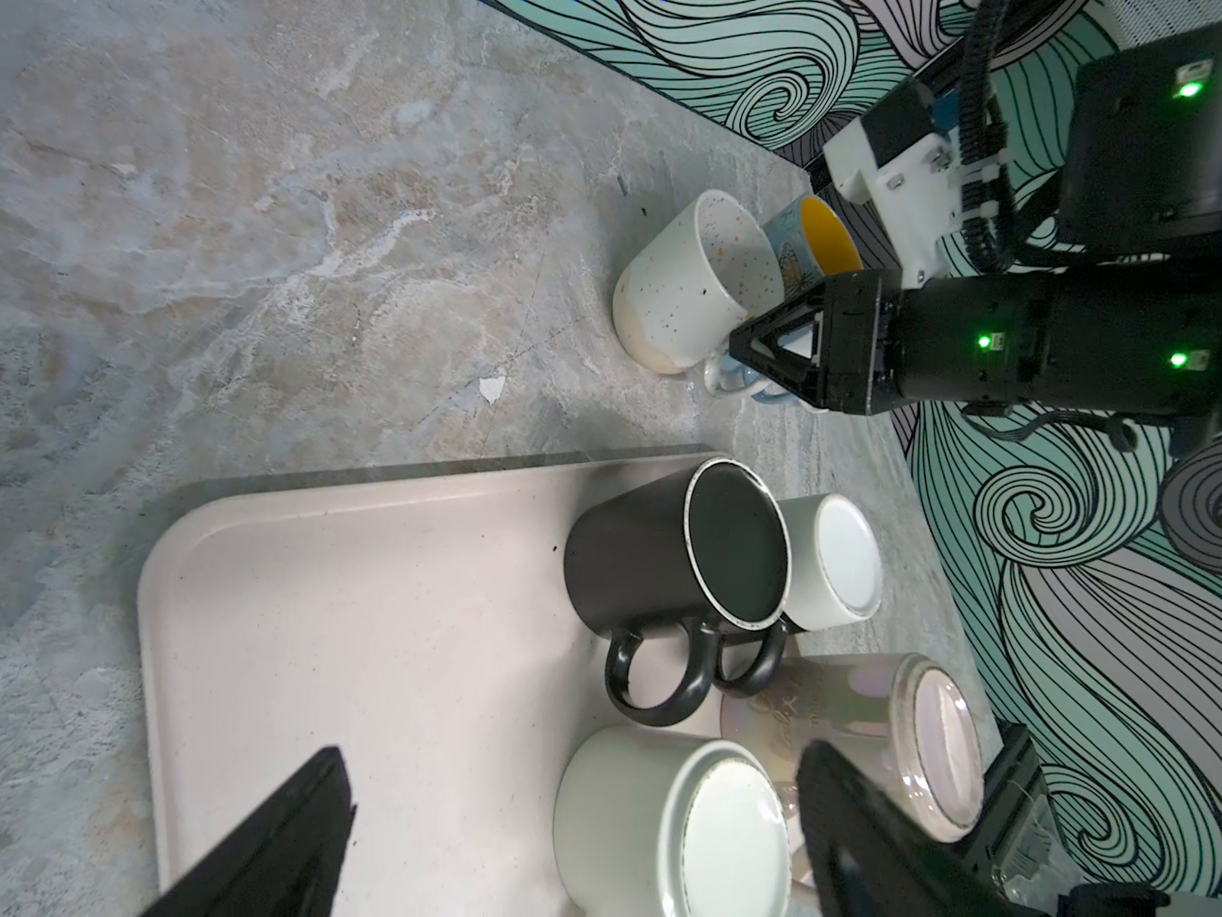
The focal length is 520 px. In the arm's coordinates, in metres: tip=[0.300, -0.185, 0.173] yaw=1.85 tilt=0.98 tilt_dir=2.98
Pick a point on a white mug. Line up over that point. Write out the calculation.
White mug: pixel (702, 278)
Spot straight below the gripper: (358, 730)
Offset right in the picture ≈ 0.148 m
Offset up in the picture ≈ 0.234 m
Picture right, in the arm's axes = (cos(yaw), sin(yaw)) = (cos(1.85), sin(1.85)) = (-0.276, 0.961)
Picture up, in the arm's axes = (-sin(yaw), cos(yaw)) = (-0.961, -0.276)
Move = offset right · picture right + offset up · picture up = 0.148 · (-0.276, 0.961) + 0.234 · (-0.961, -0.276) = (-0.266, 0.078) m
New position = tip + move = (0.300, -0.185) + (-0.266, 0.078) = (0.034, -0.107) m
Length of the move = √((-0.266)² + 0.078²) = 0.277 m
Lined up before the move (within 0.02 m)? 0.277 ≥ 0.02, so no
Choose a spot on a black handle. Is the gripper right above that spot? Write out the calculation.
Black handle: pixel (686, 698)
Spot straight below the gripper: (358, 730)
Offset right in the picture ≈ 0.124 m
Offset up in the picture ≈ 0.011 m
Picture right, in the arm's axes = (cos(yaw), sin(yaw)) = (cos(1.85), sin(1.85)) = (-0.276, 0.961)
Picture up, in the arm's axes = (-sin(yaw), cos(yaw)) = (-0.961, -0.276)
Move = offset right · picture right + offset up · picture up = 0.124 · (-0.276, 0.961) + 0.011 · (-0.961, -0.276) = (-0.045, 0.116) m
New position = tip + move = (0.300, -0.185) + (-0.045, 0.116) = (0.255, -0.069) m
Length of the move = √((-0.045)² + 0.116²) = 0.124 m
Lined up (within 0.02 m)? 0.124 ≥ 0.02, so no
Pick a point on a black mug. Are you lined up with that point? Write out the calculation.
Black mug: pixel (677, 555)
Spot straight below the gripper: (358, 730)
Offset right in the picture ≈ 0.109 m
Offset up in the picture ≈ 0.067 m
Picture right, in the arm's axes = (cos(yaw), sin(yaw)) = (cos(1.85), sin(1.85)) = (-0.276, 0.961)
Picture up, in the arm's axes = (-sin(yaw), cos(yaw)) = (-0.961, -0.276)
Move = offset right · picture right + offset up · picture up = 0.109 · (-0.276, 0.961) + 0.067 · (-0.961, -0.276) = (-0.094, 0.086) m
New position = tip + move = (0.300, -0.185) + (-0.094, 0.086) = (0.206, -0.099) m
Length of the move = √((-0.094)² + 0.086²) = 0.127 m
Lined up (within 0.02 m)? 0.127 ≥ 0.02, so no
